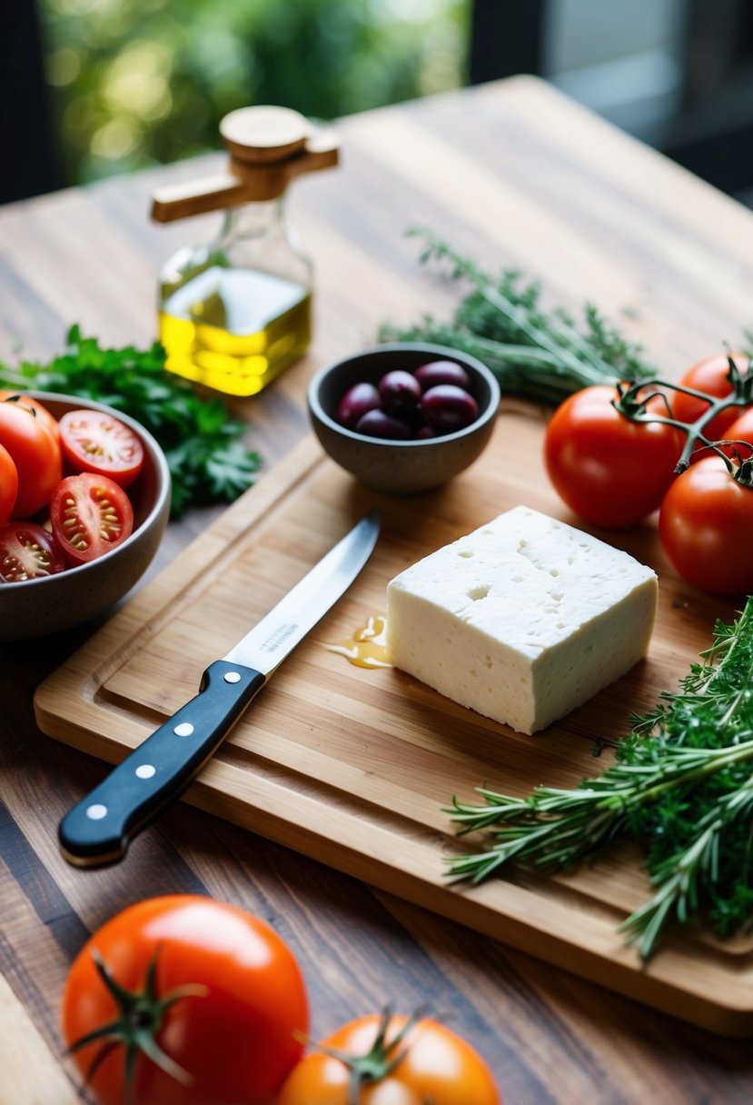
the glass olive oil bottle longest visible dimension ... 6.0 inches
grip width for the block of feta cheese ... 3.7 inches
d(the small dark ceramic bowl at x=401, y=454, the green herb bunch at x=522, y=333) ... 5.7 inches
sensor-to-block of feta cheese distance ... 29.4 inches
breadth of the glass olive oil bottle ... 3.5 inches
